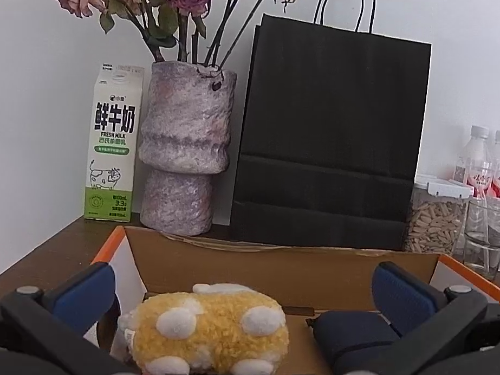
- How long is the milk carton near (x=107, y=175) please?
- around 23.1 cm
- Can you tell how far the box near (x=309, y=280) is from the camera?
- around 37.6 cm
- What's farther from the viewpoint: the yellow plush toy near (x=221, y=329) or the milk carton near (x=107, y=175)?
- the milk carton
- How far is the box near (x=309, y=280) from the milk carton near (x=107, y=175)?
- around 34.1 cm
